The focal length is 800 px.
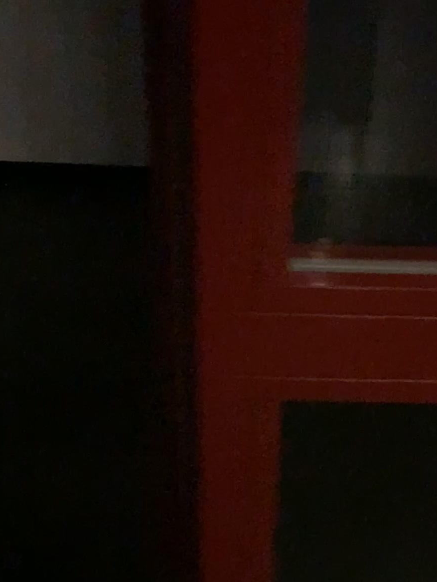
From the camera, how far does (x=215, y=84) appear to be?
431mm

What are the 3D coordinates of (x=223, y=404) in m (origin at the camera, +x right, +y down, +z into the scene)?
(0.00, 0.08, 0.54)

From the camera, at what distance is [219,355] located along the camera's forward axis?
0.52 meters

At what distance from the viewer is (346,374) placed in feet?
1.73

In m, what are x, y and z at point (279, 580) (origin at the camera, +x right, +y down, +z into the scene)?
(0.13, 0.61, 1.66)

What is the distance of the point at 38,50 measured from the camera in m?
3.12

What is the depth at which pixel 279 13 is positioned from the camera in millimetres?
408

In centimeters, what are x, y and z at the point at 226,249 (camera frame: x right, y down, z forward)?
(1, -2, 48)

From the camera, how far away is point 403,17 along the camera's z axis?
299 cm

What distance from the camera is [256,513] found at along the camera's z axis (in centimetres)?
60

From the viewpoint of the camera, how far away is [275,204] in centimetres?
47

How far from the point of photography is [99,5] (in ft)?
9.90
